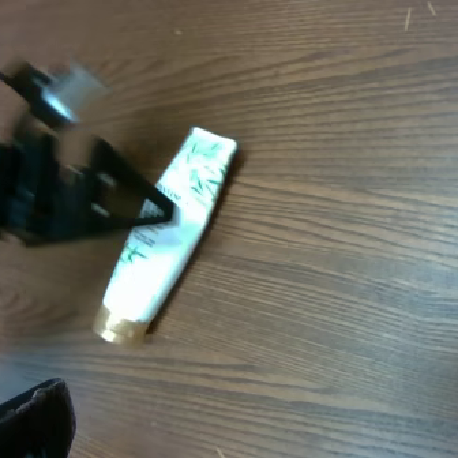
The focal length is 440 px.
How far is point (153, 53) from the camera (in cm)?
47.8
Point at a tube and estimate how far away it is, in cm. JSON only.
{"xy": [161, 244], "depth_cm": 39.9}
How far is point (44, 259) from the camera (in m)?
0.512
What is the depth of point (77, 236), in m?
0.287
